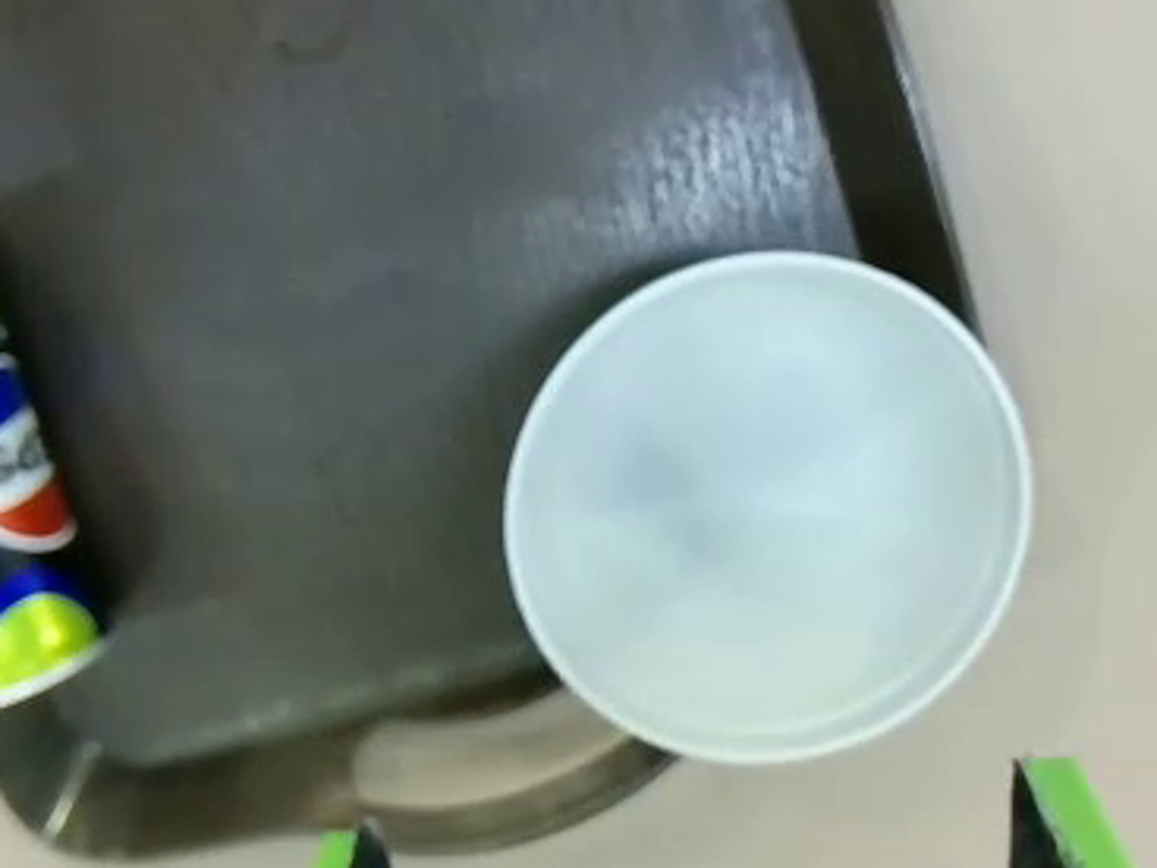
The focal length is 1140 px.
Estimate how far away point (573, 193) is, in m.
0.282
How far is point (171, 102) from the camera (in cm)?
26.7
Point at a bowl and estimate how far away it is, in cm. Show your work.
Position in the image: (768, 507)
Edge pixels: (504, 509), (1029, 509)
Size in pixels = 1029 - 504 = 525 px
Actual size: about 12.5 cm
Depth = focal length * actual size / size in pixels = 1140 * 12.5 / 525 = 27.1 cm
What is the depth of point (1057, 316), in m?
0.307
